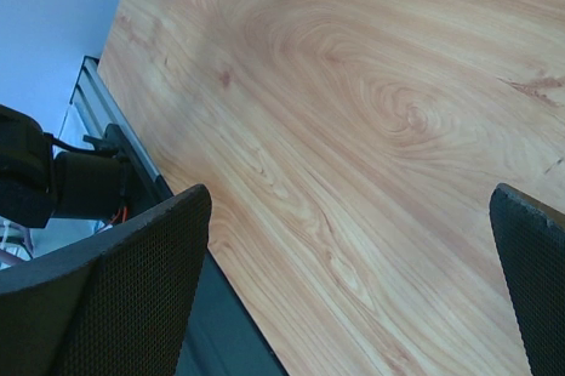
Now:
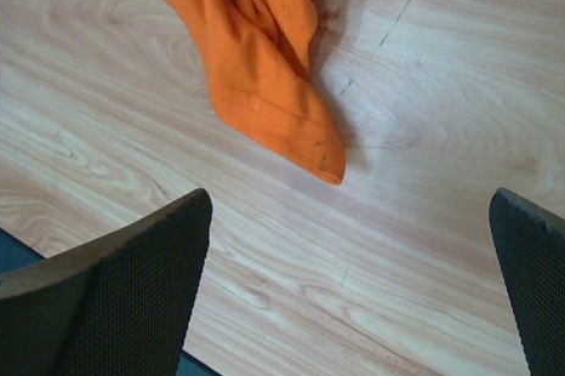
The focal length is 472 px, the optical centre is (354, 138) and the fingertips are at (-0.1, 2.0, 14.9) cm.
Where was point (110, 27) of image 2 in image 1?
[327, 63]
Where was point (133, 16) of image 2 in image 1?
[349, 56]
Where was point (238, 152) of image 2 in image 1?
[414, 208]
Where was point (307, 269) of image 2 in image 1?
[457, 362]
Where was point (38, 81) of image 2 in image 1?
[255, 101]
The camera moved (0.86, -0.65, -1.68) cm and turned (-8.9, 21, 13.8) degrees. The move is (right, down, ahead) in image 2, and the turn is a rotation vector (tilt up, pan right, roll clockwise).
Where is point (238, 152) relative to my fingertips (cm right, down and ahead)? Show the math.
In image 1: (414, 208)
Lens distortion: small
Without the rotation = (414, 208) rotated by (8.9, -21, -13.8) degrees = (246, 139)
Parallax in y = 139 − 152 = -13 px
Pixels from centre = 139 − 138 = 1 px
Depth = (focal length × move down − pixels from centre × move ahead) / parallax = (472 × (-0.65) − 1 × (-1.68)) / (-13) = (-306.8 − (-1.68)) / (-13) = -305.12 / (-13) = 23.5 cm
Right of the camera = (x − centre x) × depth / focal length = (238 − 354) × 23.5 / 472 = -5.8 cm
Down from the camera = (y − centre y) × depth / focal length = (152 − 138) × 23.5 / 472 = 0.7 cm
From the fingertips = (right, down, depth) − fingertips = (-5.8, 0.7, 23.5) − (-0.1, 2.0, 14.9) = (-5.7, -1.3, 8.6) cm
Would closing now pinch that exact spot? no
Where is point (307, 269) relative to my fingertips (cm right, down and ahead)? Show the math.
In image 1: (457, 362)
Lens distortion: small, but there's too little parallax to triangulate reliably
Estimated depth ≈ 23.1 cm
Right of the camera = (x − centre x) × depth / focal length = (307 − 354) × 23.1 / 472 = -2.3 cm
Down from the camera = (y − centre y) × depth / focal length = (269 − 138) × 23.1 / 472 = 6.4 cm
From the fingertips = (right, down, depth) − fingertips = (-2.3, 6.4, 23.1) − (-0.1, 2.0, 14.9) = (-2.2, 4.4, 8.2) cm
Would closing now pinch that exact spot? no
